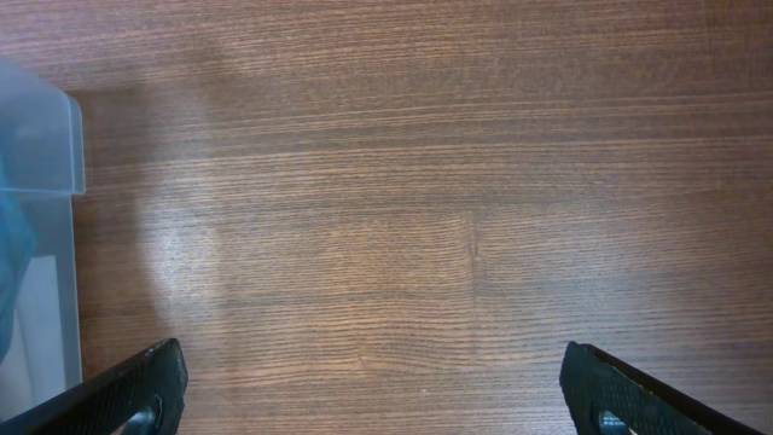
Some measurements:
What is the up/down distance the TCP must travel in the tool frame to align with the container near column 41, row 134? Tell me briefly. 20 millimeters up.
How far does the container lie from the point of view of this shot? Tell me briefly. Its depth is about 229 millimeters.
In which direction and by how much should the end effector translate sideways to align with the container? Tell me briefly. Maybe 203 millimeters left.
